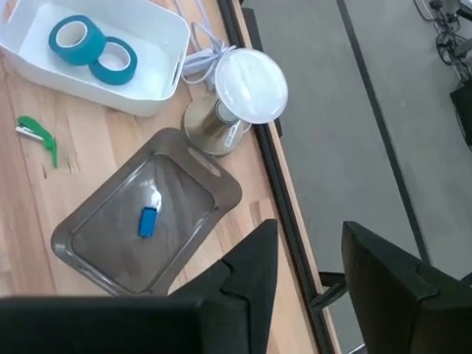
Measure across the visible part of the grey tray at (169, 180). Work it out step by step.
True size ≈ 20.8 cm
Opposite edges: (93, 280), (204, 155)
Size in the image = √((204 − 93)² + (280 − 155)²) = 167 px
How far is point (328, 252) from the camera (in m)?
1.682
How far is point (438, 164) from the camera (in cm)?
236.4
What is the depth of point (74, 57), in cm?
40.5
